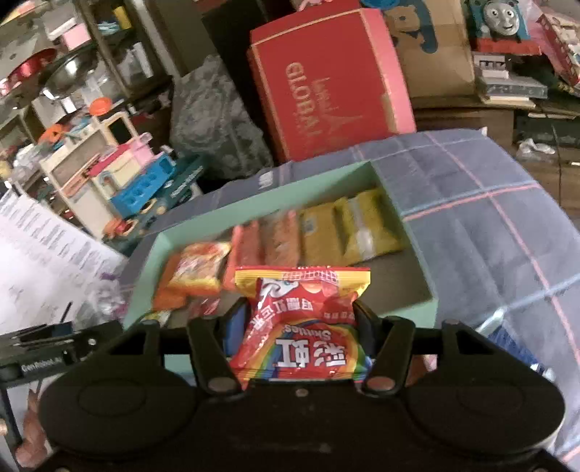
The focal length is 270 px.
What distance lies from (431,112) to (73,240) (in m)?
1.020

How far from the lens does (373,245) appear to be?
0.311 m

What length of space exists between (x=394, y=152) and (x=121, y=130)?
1000 millimetres

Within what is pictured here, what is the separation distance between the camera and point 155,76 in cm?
104.4

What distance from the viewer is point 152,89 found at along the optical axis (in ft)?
3.415

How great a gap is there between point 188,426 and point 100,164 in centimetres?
102.1

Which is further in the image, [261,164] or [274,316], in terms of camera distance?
[261,164]

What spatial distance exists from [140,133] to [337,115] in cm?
95.3

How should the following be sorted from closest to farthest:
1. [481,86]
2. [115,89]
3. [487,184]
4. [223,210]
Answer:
[487,184]
[223,210]
[481,86]
[115,89]

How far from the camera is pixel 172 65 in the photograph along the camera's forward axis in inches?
42.76

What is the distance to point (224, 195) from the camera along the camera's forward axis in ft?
1.863

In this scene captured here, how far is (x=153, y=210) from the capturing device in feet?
2.683

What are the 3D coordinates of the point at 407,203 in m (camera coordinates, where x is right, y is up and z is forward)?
(0.151, 0.053, 0.358)

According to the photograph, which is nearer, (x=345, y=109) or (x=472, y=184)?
(x=472, y=184)

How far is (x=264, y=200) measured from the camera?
1.331 ft

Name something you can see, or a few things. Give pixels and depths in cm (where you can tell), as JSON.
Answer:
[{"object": "train toy", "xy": [500, 21]}, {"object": "plaid cloth", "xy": [489, 225], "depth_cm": 27.8}]

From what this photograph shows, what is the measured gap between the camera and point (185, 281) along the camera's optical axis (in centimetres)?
34.6

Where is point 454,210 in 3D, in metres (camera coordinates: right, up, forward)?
(0.204, 0.040, 0.315)
